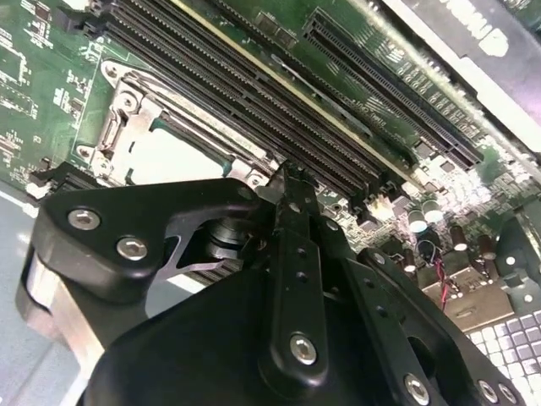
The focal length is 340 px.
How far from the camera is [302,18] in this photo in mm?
121

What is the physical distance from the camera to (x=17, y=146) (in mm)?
188

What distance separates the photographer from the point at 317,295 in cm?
7.8

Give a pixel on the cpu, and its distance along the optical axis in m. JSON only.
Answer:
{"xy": [170, 156], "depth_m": 0.163}

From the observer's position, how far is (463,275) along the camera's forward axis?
0.570 ft

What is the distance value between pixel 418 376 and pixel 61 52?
6.94 inches

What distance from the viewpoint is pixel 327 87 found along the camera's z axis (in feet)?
0.447

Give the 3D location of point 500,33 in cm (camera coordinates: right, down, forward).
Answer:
(3.8, -2.8, 5.5)

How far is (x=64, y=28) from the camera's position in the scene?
0.391 ft

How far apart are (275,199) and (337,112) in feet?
0.157

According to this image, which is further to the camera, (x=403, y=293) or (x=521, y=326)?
(x=521, y=326)

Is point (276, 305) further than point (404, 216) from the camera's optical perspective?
No

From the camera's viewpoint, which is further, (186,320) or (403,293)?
(403,293)

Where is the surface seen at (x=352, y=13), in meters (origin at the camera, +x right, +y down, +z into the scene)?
(0.029, -0.067, 0.118)

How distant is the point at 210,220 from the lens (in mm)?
105

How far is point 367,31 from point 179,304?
112 mm

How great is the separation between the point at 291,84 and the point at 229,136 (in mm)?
40

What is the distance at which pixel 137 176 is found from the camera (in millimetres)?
177
